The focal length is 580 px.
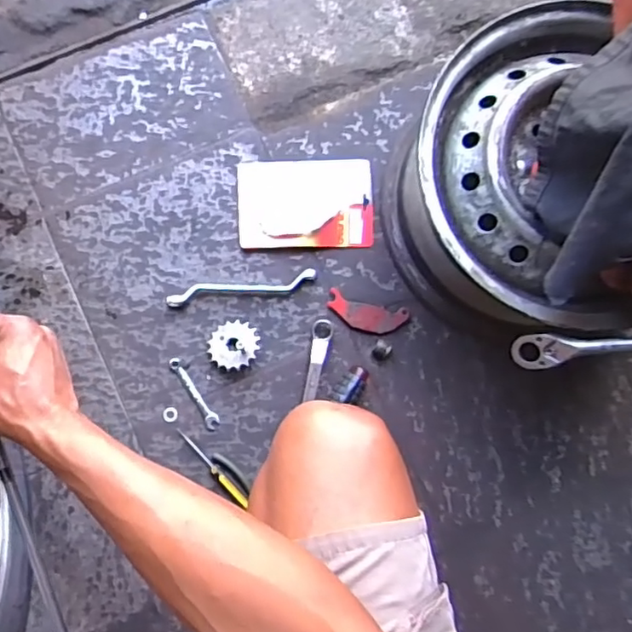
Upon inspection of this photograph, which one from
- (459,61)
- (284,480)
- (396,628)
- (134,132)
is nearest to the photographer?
(396,628)

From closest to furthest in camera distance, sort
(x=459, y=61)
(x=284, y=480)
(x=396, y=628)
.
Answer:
(x=396, y=628)
(x=284, y=480)
(x=459, y=61)

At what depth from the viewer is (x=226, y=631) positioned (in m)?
0.350

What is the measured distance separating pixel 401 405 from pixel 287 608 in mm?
424

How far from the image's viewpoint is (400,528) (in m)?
0.441

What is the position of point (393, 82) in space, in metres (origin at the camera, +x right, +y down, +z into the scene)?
(0.093, -0.308, 0.809)

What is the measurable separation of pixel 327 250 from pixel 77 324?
332 mm

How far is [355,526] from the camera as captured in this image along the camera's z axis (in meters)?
0.428

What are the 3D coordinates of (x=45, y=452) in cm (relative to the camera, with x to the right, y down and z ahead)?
(-18.7, 9.4, 36.9)

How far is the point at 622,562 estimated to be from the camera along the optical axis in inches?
29.81

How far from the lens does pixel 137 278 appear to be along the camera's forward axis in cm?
71.4

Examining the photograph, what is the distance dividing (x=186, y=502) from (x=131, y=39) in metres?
0.654

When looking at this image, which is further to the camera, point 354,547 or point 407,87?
point 407,87

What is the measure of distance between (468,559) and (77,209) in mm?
657

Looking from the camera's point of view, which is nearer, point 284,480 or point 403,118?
point 284,480

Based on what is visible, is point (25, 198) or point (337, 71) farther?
point (337, 71)

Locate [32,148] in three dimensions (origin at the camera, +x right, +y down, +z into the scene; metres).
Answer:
(-0.372, -0.216, 0.718)

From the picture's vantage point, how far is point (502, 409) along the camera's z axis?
0.765 m

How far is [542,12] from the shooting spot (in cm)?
68.7

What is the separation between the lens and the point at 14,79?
0.733 m

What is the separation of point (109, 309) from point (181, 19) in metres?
0.409

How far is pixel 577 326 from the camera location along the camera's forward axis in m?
0.649

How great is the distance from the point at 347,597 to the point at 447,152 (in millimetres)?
488
